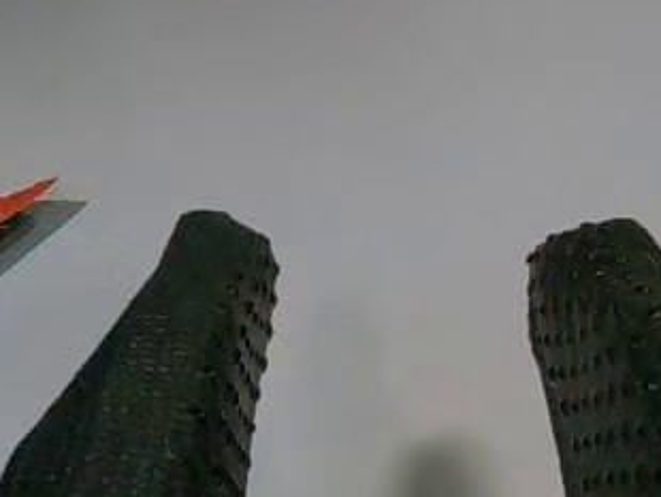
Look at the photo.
Tell me the depth offset from the point at (111, 389) to the point at (429, 323). Approximately 5.0 inches
Depth-wise, which is further back, the point at (152, 453) or the point at (212, 133)? The point at (212, 133)
Say the depth of the point at (323, 487). Approximately 6.5 inches
distance from camera to the point at (237, 60)? Approximately 14.2 inches
How far is it from the point at (212, 133) over to the point at (111, 389)? Approximately 9.7 inches
What depth does the camera see the point at (92, 137) at? Approximately 13.0 inches
